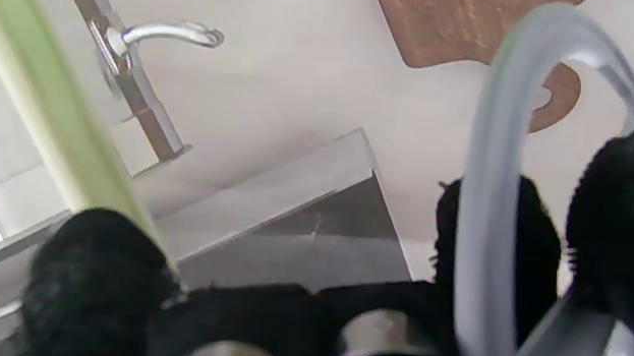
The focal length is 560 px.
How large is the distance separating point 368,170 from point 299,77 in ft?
0.246

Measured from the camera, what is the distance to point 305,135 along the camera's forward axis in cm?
37.9

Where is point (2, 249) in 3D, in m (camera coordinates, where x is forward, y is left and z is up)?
(0.398, 0.206, -0.050)

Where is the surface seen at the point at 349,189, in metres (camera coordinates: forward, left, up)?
(0.381, -0.023, -0.009)

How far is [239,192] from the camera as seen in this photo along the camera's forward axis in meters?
0.383

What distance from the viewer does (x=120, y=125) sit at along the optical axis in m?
0.386

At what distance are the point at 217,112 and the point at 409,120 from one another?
0.126m

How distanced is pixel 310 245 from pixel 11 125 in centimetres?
20.7

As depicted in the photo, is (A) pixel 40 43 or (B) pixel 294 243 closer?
(A) pixel 40 43

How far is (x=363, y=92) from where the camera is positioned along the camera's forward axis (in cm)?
37.8

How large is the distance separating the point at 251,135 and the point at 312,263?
95mm

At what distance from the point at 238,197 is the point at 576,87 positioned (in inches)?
9.84

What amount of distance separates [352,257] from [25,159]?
8.77 inches

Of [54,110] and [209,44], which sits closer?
[54,110]

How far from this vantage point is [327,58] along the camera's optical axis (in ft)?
1.234

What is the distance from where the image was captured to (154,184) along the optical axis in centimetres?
38.6

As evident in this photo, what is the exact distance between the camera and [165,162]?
38.5cm

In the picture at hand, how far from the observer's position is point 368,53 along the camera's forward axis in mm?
376

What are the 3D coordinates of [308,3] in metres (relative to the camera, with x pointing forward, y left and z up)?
(0.375, 0.003, 0.110)

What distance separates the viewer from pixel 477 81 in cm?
38.1

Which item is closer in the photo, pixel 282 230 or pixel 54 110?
pixel 54 110
